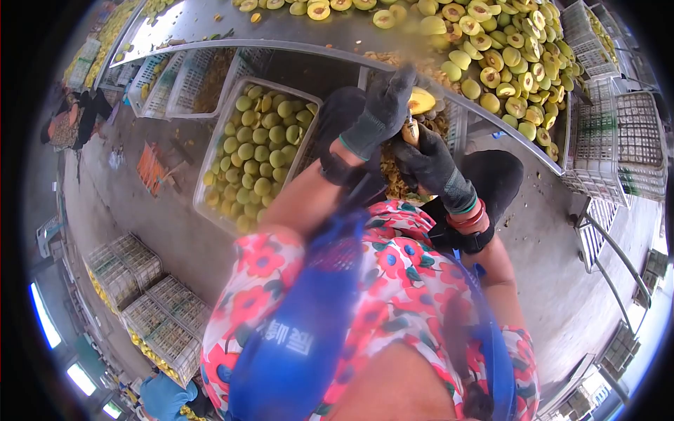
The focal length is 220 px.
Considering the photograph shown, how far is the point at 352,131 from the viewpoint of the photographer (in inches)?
10.35

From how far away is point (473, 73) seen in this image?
0.413 metres

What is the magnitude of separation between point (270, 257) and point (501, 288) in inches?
13.73

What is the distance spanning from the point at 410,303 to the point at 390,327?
5.1 centimetres

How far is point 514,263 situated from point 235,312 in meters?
1.252

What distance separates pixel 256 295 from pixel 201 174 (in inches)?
27.44

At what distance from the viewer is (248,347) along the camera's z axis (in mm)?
131

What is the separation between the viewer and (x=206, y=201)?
0.690 metres

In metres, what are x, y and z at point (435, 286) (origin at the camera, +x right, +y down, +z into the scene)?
(0.100, 0.090, 0.250)

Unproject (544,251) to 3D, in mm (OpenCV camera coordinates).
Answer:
(1079, 209, 863)

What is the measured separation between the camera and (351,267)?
0.230 metres

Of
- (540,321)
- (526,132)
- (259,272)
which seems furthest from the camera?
(540,321)

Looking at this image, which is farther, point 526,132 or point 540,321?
point 540,321

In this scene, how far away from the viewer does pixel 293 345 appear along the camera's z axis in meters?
0.140

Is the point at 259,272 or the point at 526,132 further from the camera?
the point at 526,132

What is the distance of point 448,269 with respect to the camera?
0.273 metres

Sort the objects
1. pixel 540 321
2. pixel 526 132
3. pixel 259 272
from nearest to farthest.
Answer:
pixel 259 272 < pixel 526 132 < pixel 540 321

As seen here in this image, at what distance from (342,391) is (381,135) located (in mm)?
268

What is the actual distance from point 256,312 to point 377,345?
4.38 inches

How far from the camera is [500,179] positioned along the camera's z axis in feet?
1.365

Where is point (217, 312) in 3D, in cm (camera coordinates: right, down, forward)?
(-13.3, 9.4, 15.9)

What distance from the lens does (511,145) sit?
0.794 metres

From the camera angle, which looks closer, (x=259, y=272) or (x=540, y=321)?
(x=259, y=272)
